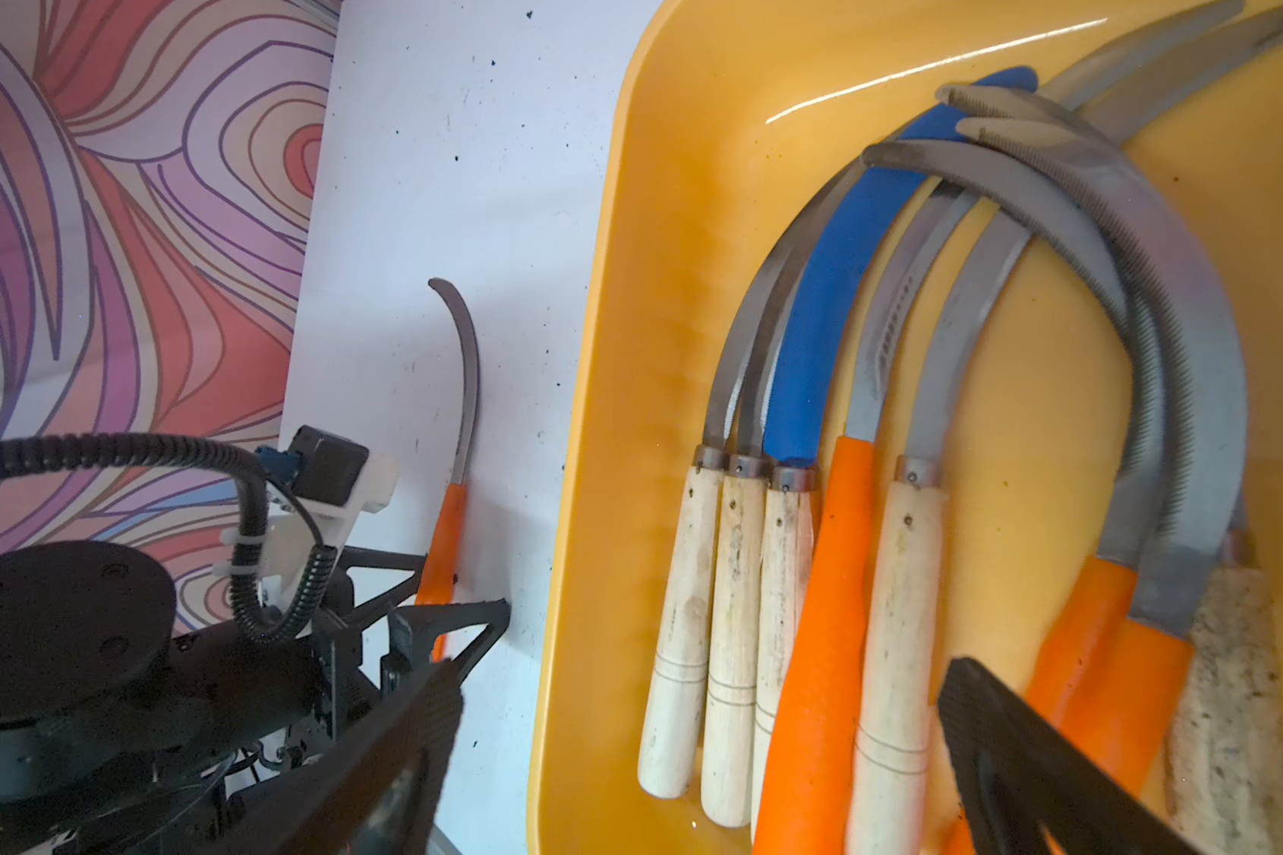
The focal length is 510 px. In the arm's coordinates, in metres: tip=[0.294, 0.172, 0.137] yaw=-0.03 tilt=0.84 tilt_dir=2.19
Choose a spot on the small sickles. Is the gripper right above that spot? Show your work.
Small sickles: at (898, 575)
Where the gripper would land: (870, 602)
Error right in the picture ≈ 0.011 m
Error up in the picture ≈ 0.009 m
Picture right, in the arm's axes = (cos(yaw), sin(yaw)) = (cos(-0.03), sin(-0.03)) = (1.000, -0.030)
Picture up, in the arm's axes = (-sin(yaw), cos(yaw)) = (0.030, 1.000)
Move = error right × picture right + error up × picture up = 0.011 × (1.000, -0.030) + 0.009 × (0.030, 1.000) = (0.011, 0.009) m
Target = tip + move = (0.294, 0.172) + (0.011, 0.009) = (0.305, 0.181) m
Distance to move = √(0.011² + 0.009²) = 0.014 m
Lined up (within 0.02 m)? 0.014 < 0.02, so yes
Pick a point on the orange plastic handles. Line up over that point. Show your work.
Orange plastic handles: at (821, 652)
Where the gripper would land: (870, 602)
Error right in the picture ≈ -0.017 m
Error up in the picture ≈ -0.018 m
Picture right, in the arm's axes = (cos(yaw), sin(yaw)) = (cos(-0.03), sin(-0.03)) = (1.000, -0.030)
Picture up, in the arm's axes = (-sin(yaw), cos(yaw)) = (0.030, 1.000)
Move = error right × picture right + error up × picture up = -0.017 × (1.000, -0.030) + (-0.018) × (0.030, 1.000) = (-0.018, -0.017) m
Target = tip + move = (0.294, 0.172) + (-0.018, -0.017) = (0.276, 0.155) m
Distance to move = √((-0.018)² + (-0.017)²) = 0.025 m
Lined up before the move (within 0.02 m)? 0.025 ≥ 0.02, so no
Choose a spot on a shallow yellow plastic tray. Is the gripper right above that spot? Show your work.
Shallow yellow plastic tray: at (656, 275)
Where the gripper would land: (870, 602)
Error right in the picture ≈ -0.082 m
Error up in the picture ≈ 0.123 m
Picture right, in the arm's axes = (cos(yaw), sin(yaw)) = (cos(-0.03), sin(-0.03)) = (1.000, -0.030)
Picture up, in the arm's axes = (-sin(yaw), cos(yaw)) = (0.030, 1.000)
Move = error right × picture right + error up × picture up = -0.082 × (1.000, -0.030) + 0.123 × (0.030, 1.000) = (-0.078, 0.125) m
Target = tip + move = (0.294, 0.172) + (-0.078, 0.125) = (0.216, 0.297) m
Distance to move = √((-0.078)² + 0.125²) = 0.147 m
Lined up (within 0.02 m)? 0.147 ≥ 0.02, so no
